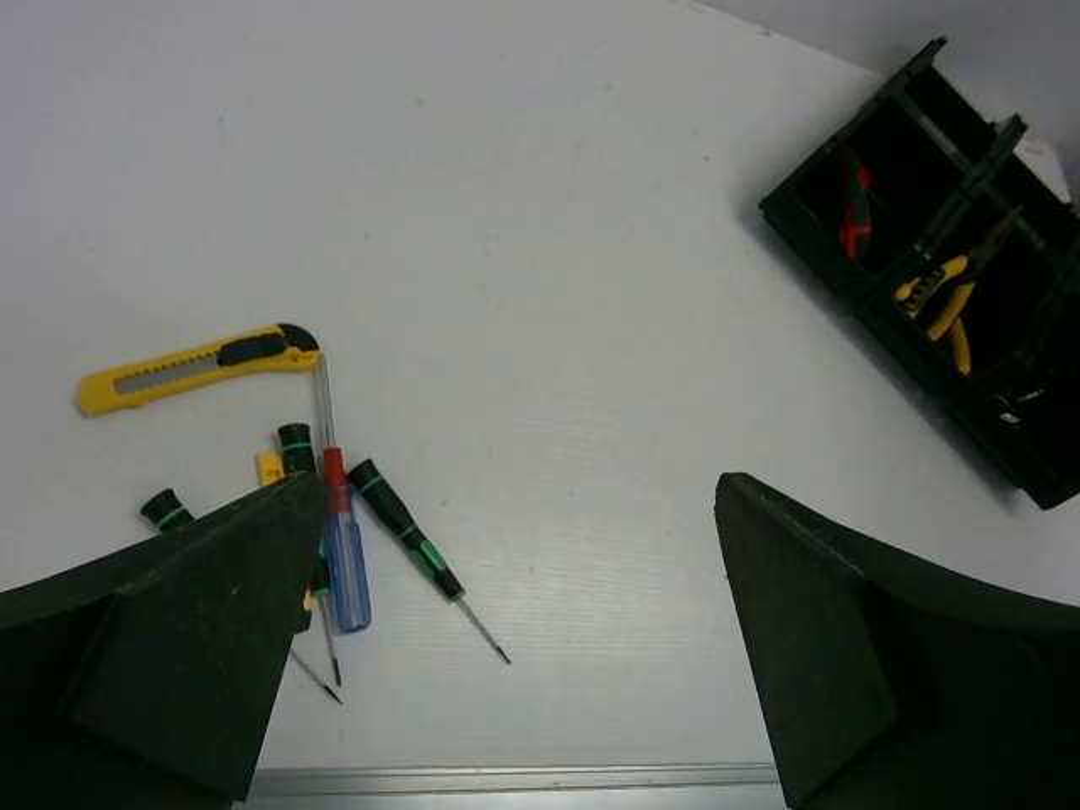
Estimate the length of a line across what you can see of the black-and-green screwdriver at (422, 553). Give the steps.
True span ~ 14.0 cm
Endpoints: (356, 466), (501, 659)
Apparent span = sqrt((501 - 356)**2 + (659 - 466)**2) = 241 px
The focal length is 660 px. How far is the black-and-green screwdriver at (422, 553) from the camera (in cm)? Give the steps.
Distance from the camera = focal length * true span / apparent span = 660 * 14.0 / 241 = 38.3 cm
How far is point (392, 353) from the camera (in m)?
0.421
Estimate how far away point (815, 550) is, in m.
0.096
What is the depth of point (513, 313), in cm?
46.2
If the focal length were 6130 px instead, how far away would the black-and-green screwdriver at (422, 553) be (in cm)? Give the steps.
Distance from the camera = focal length * true span / apparent span = 6130 * 14.0 / 241 = 356.1 cm
